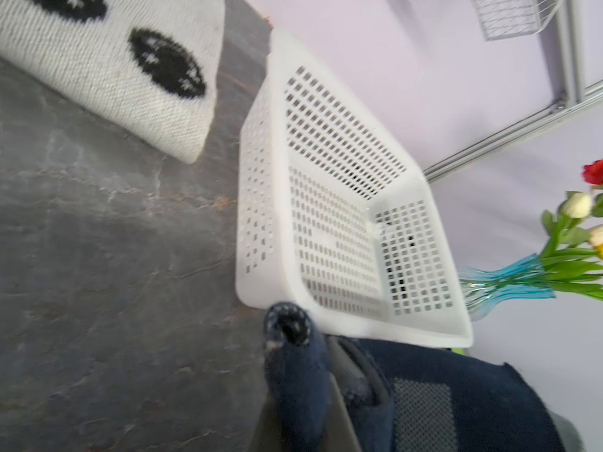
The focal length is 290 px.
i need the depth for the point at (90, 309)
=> About 171 mm.
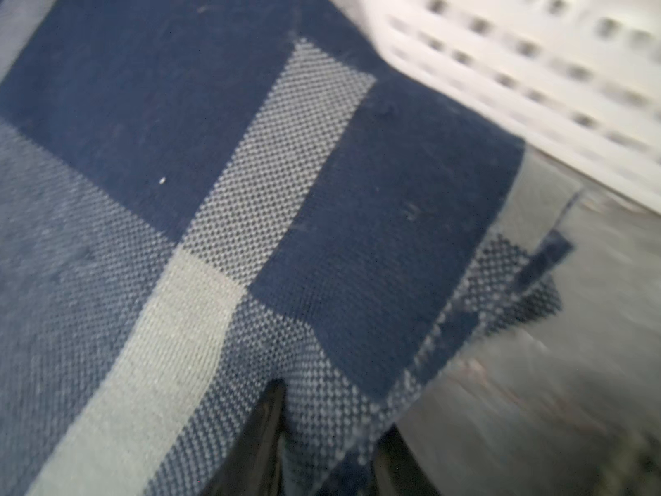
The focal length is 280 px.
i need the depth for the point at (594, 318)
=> About 96 mm.
